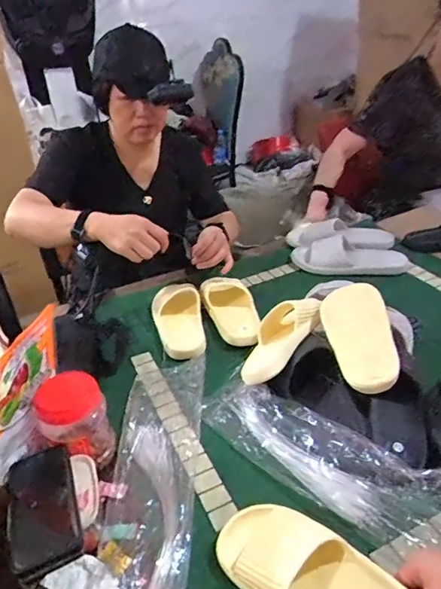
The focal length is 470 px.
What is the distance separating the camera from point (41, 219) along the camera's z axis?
975mm

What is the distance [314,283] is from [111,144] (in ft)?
2.033

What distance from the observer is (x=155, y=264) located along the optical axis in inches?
46.55

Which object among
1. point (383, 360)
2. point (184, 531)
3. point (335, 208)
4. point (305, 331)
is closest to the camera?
point (184, 531)

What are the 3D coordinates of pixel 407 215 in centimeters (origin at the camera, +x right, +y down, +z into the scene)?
(59.9, -25.4, 150.2)

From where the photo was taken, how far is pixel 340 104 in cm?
269.6

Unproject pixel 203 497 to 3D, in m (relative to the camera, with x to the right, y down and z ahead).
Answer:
(-0.024, 0.282, 0.651)

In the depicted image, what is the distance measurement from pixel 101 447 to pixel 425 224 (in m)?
1.232

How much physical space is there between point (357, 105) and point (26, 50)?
1.817m

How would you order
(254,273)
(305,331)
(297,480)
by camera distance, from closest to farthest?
(297,480)
(305,331)
(254,273)

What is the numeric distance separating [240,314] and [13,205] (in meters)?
0.547

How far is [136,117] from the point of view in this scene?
110.8 cm

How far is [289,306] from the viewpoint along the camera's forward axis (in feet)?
2.811

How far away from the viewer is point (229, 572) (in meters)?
0.549

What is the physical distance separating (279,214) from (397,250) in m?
0.557

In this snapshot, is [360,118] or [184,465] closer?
[184,465]

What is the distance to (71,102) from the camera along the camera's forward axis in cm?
258.5

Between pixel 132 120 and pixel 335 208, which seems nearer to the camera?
pixel 132 120

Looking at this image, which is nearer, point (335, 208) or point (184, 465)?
point (184, 465)

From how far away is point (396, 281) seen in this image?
1.071 metres

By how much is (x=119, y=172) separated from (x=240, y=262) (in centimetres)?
39.4

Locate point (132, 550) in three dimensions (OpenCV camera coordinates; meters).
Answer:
(-0.109, 0.316, 0.579)

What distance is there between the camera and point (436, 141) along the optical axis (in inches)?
71.42
